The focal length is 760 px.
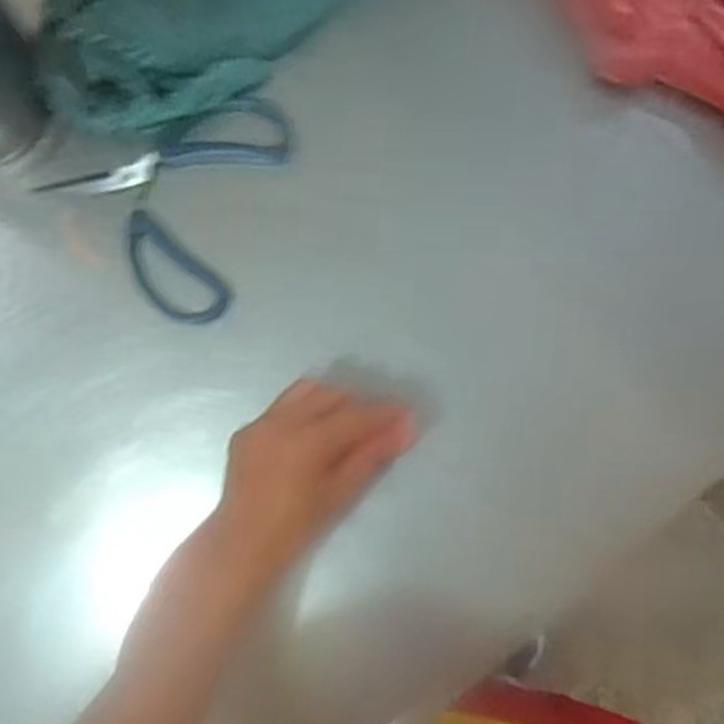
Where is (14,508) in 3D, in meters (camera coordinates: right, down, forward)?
(-0.259, 0.110, 0.539)

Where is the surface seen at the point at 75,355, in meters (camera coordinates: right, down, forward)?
(-0.210, -0.002, 0.549)

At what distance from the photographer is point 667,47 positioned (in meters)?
0.532

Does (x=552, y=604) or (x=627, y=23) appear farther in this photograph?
(x=552, y=604)

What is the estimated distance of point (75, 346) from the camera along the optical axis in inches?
21.65

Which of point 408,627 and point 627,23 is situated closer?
point 627,23

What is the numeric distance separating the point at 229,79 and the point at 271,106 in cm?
3.4

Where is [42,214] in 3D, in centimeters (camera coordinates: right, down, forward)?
(-23.3, -10.3, 55.9)

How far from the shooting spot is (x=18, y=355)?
549 mm

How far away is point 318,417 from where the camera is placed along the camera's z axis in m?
0.425

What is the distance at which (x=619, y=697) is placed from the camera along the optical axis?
1233mm

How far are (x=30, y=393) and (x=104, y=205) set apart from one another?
0.481 feet

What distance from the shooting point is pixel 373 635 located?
22.87 inches

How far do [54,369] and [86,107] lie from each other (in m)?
0.183

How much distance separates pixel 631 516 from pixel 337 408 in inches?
10.98

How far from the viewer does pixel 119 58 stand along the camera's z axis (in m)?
0.538

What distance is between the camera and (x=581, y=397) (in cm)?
59.8

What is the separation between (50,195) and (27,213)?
21mm

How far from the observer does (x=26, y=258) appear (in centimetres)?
56.0

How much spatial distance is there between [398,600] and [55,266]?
363mm
